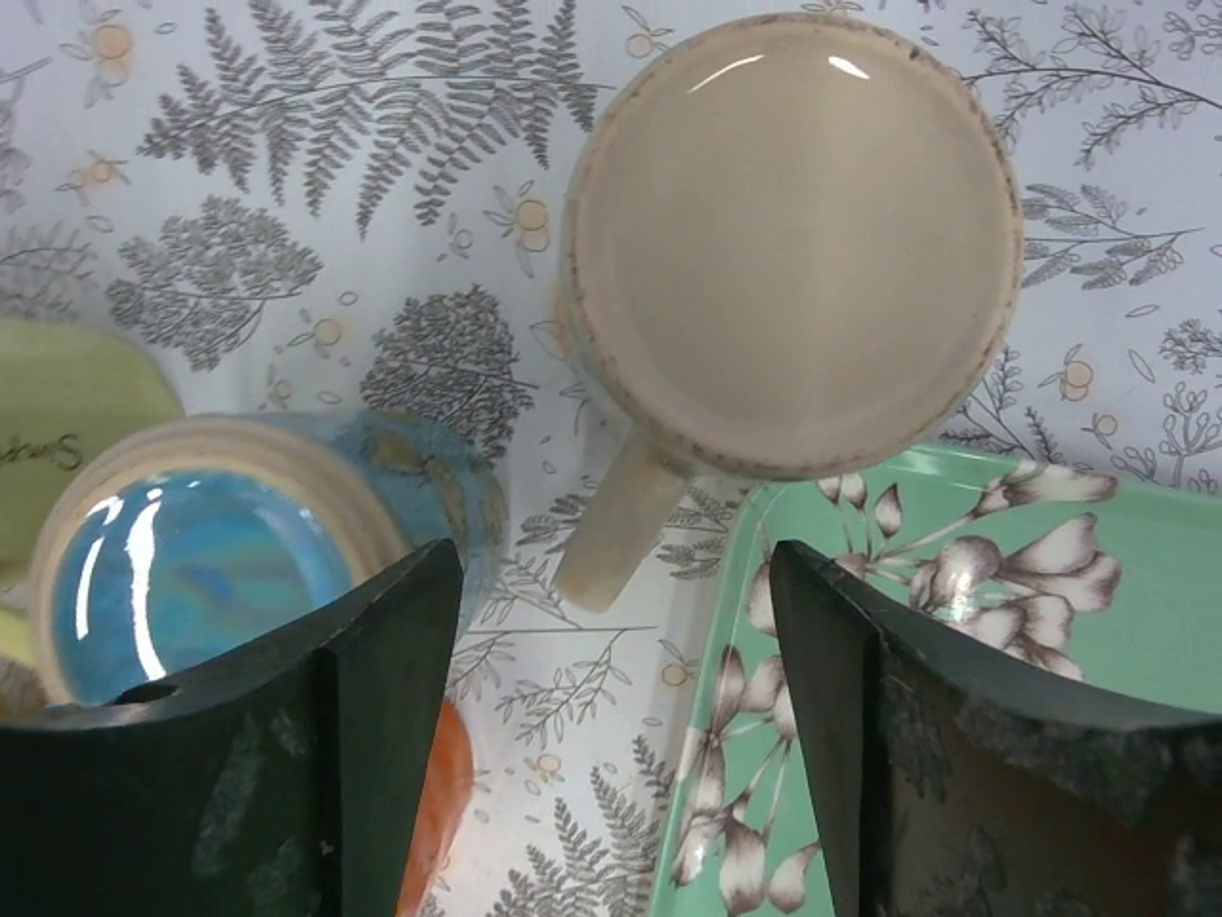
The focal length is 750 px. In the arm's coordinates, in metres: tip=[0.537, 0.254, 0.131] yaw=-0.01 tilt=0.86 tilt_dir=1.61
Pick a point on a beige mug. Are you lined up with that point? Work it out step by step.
Beige mug: at (793, 239)
Spot straight below the gripper: (616, 548)
Offset right in the picture ≈ 0.030 m
Offset up in the picture ≈ 0.054 m
Picture right, in the arm's axes = (cos(yaw), sin(yaw)) = (cos(-0.01), sin(-0.01)) = (1.000, -0.010)
Picture up, in the arm's axes = (-sin(yaw), cos(yaw)) = (0.010, 1.000)
Move = offset right × picture right + offset up × picture up = 0.030 × (1.000, -0.010) + 0.054 × (0.010, 1.000) = (0.031, 0.054) m
New position = tip + move = (0.537, 0.254) + (0.031, 0.054) = (0.568, 0.308) m
Distance to move = √(0.031² + 0.054²) = 0.062 m
Lined up (within 0.02 m)? 0.062 ≥ 0.02, so no
